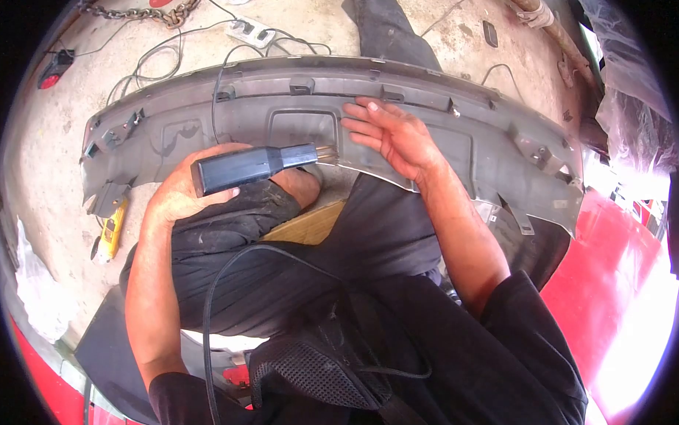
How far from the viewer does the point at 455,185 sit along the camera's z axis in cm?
28.2

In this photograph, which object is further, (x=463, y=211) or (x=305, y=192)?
(x=305, y=192)

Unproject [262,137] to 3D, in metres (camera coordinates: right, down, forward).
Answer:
(-0.131, -0.128, 0.353)

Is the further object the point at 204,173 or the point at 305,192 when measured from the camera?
the point at 305,192

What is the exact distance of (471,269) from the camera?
0.275m

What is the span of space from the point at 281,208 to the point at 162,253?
0.272 metres

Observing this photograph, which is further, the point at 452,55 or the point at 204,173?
the point at 452,55

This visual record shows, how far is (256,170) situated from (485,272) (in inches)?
13.01

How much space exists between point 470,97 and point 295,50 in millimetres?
399

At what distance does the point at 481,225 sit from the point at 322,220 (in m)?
0.338

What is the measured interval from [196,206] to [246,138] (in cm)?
16.7

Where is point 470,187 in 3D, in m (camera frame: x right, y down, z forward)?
(0.239, -0.049, 0.359)

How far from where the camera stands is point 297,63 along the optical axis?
0.904ft

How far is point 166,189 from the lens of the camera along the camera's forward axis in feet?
0.707

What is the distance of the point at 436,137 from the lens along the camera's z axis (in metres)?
0.350

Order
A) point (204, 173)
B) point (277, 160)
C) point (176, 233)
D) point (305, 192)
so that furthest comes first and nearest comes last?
point (305, 192)
point (176, 233)
point (277, 160)
point (204, 173)

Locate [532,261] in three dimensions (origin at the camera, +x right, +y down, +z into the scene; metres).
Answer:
(0.878, 0.207, 0.724)

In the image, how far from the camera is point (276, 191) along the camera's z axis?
1.522ft

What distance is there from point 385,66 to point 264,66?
0.592 ft

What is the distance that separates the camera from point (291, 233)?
1.637ft

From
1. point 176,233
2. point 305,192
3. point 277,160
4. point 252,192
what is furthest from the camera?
point 305,192

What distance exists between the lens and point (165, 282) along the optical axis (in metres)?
0.222

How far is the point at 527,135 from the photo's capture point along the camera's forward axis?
0.284 meters
